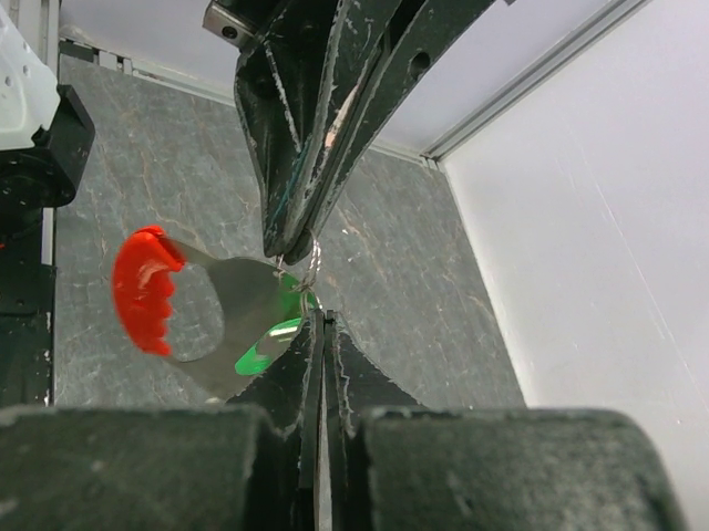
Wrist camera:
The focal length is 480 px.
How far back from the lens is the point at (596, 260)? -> The camera is 31.0 inches from the point at (596, 260).
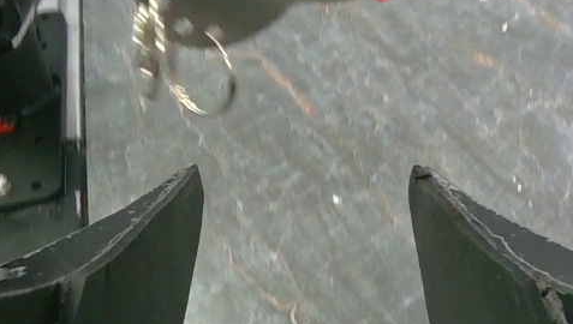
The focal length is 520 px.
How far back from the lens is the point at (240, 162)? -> The camera is 14.6 inches from the point at (240, 162).
